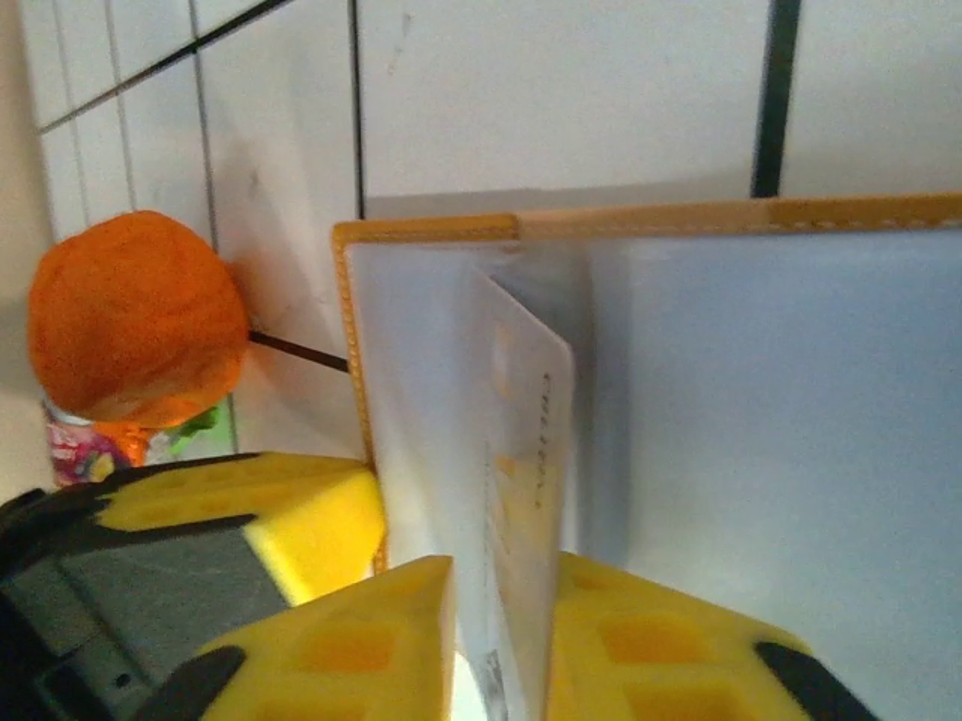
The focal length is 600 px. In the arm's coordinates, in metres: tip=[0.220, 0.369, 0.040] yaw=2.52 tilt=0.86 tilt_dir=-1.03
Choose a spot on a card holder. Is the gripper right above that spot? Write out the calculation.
Card holder: at (752, 451)
Going straight down, the gripper lands at: (494, 585)
Gap right in the picture ~ 0.031 m
Gap up in the picture ~ 0.024 m
Picture right, in the arm's axes = (cos(yaw), sin(yaw)) = (cos(2.52), sin(2.52)) = (-0.813, 0.582)
Picture up, in the arm's axes = (-sin(yaw), cos(yaw)) = (-0.582, -0.813)
Move = gap right * picture right + gap up * picture up = 0.031 * (-0.813, 0.582) + 0.024 * (-0.582, -0.813) = (-0.039, -0.001) m
New position = tip + move = (0.220, 0.369) + (-0.039, -0.001) = (0.181, 0.368) m
Length of the move = sqrt((-0.039)**2 + (-0.001)**2) = 0.039 m
Lined up (within 0.02 m)? 0.039 >= 0.02, so no
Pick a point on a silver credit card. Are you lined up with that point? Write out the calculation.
Silver credit card: at (526, 434)
Going straight down, the gripper lands at: (494, 585)
Gap right in the picture ~ 0.007 m
Gap up in the picture ~ 0.026 m
Picture right, in the arm's axes = (cos(yaw), sin(yaw)) = (cos(2.52), sin(2.52)) = (-0.813, 0.582)
Picture up, in the arm's axes = (-sin(yaw), cos(yaw)) = (-0.582, -0.813)
Move = gap right * picture right + gap up * picture up = 0.007 * (-0.813, 0.582) + 0.026 * (-0.582, -0.813) = (-0.021, -0.017) m
New position = tip + move = (0.220, 0.369) + (-0.021, -0.017) = (0.199, 0.352) m
Length of the move = sqrt((-0.021)**2 + (-0.017)**2) = 0.027 m
Lined up (within 0.02 m)? 0.027 >= 0.02, so no
